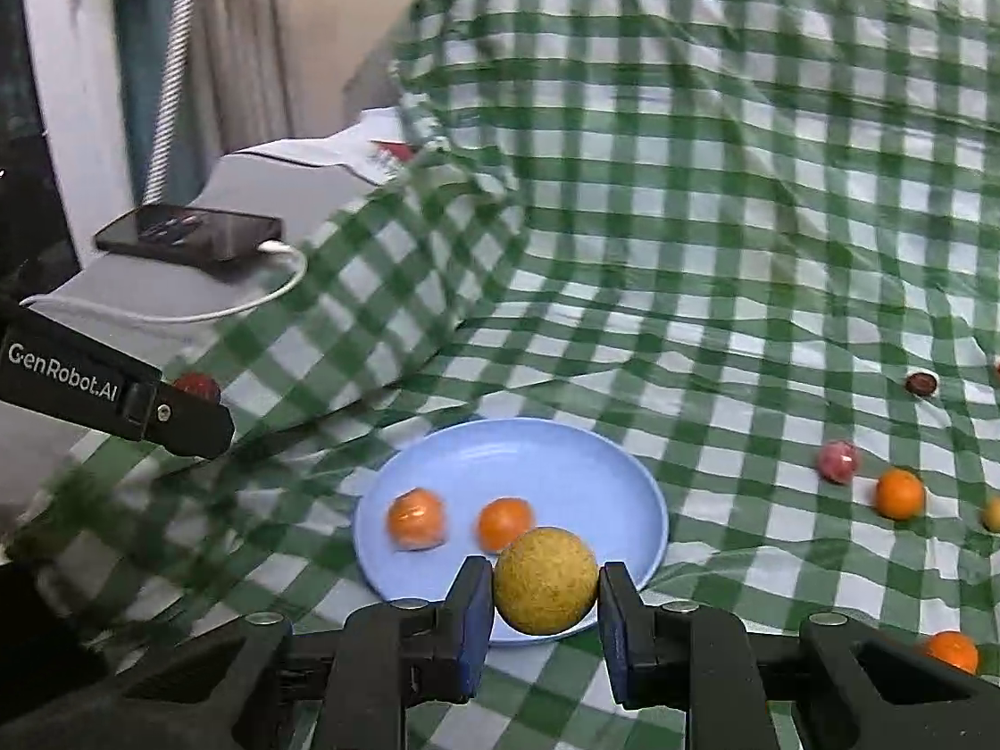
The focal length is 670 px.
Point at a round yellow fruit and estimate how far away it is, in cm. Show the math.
Position in the image: (545, 577)
Edges: (545, 528), (545, 634)
Apparent size = 634 − 528 = 106 px
Actual size ≈ 2.3 cm
Depth = focal length × actual size / apparent size = 670 × 2.3 / 106 = 14.5 cm
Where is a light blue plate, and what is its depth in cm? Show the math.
Position in the image: (585, 484)
Edges: (355, 516), (661, 497)
Apparent size = √((661 − 355)² + (516 − 497)²) = 307 px
Actual size ≈ 20.3 cm
Depth = focal length × actual size / apparent size = 670 × 20.3 / 307 = 44.3 cm
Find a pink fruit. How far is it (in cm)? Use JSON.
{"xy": [837, 460], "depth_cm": 47.3}
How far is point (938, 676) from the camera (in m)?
0.070
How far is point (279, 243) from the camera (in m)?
0.457
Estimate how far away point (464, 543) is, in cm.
43.2
